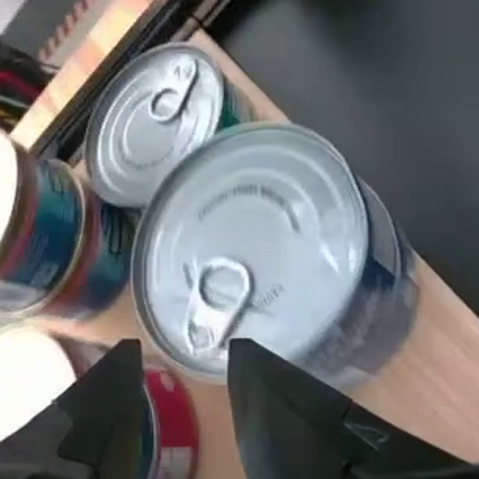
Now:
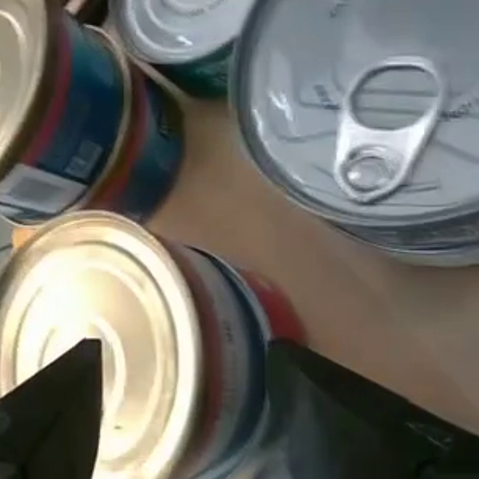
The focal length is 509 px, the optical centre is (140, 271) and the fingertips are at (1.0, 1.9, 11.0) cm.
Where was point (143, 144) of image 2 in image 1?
[95, 260]
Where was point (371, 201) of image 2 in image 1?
[200, 354]
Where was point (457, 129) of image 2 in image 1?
[253, 317]
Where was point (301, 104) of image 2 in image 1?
[174, 273]
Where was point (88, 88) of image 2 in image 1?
[48, 227]
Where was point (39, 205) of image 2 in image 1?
[12, 302]
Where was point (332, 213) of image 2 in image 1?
[178, 356]
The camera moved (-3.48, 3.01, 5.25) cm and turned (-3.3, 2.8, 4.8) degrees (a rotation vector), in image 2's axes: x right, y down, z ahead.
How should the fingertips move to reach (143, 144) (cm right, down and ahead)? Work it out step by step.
Same point in image 1: (95, 260)
Lens distortion: small
Corrected for the turn = (95, 260) rotated by (3.3, -2.8, -4.8) degrees = (68, 235)
Disparity in y = 235 - 144 = 91 px
Pixels from centre = 235 - 271 = -36 px
Depth = (focal length × move down - pixels from centre × move ahead) / disparity = (509 × 3.01 - (-36) × 5.25) / 91 = (1532.09 - (-189)) / 91 = 1721.09 / 91 = 18.9 cm
Right of the camera = (x - centre x) × depth / focal length = (143 - 140) × 18.9 / 509 = 0.1 cm
Down from the camera = (y - centre y) × depth / focal length = (144 - 271) × 18.9 / 509 = -4.7 cm
From the fingertips = (right, down, depth) - fingertips = (0.1, -4.7, 18.9) - (1.0, 1.9, 11.0) = (-0.9, -6.6, 7.9) cm
Between the fingers? no
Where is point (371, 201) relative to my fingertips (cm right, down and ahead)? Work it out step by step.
Same point in image 1: (200, 354)
Lens distortion: small
Corrected for the turn = (200, 354) rotated by (3.3, -2.8, -4.8) degrees = (180, 320)
Disparity in x = 180 - 371 = -191 px
Pixels from centre = 180 - 140 = 40 px
Depth = (focal length × move right - pixels from centre × move ahead) / disparity = (509 × (-3.48) - 40 × 5.25) / (-191) = (-1771.32 - 210) / (-191) = -1981.32 / (-191) = 10.4 cm
Right of the camera = (x - centre x) × depth / focal length = (371 - 140) × 10.4 / 509 = 4.7 cm
Down from the camera = (y - centre y) × depth / focal length = (201 - 271) × 10.4 / 509 = -1.4 cm
From the fingertips = (right, down, depth) - fingertips = (4.7, -1.4, 10.4) - (1.0, 1.9, 11.0) = (3.7, -3.3, -0.6) cm
Between the fingers? no
